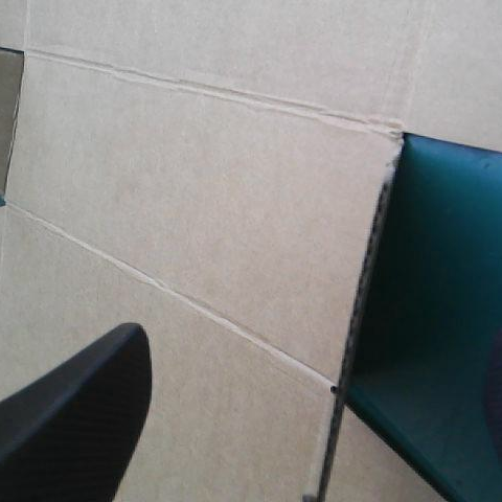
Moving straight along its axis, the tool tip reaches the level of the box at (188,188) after 5.4 inches.
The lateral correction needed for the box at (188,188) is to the left.
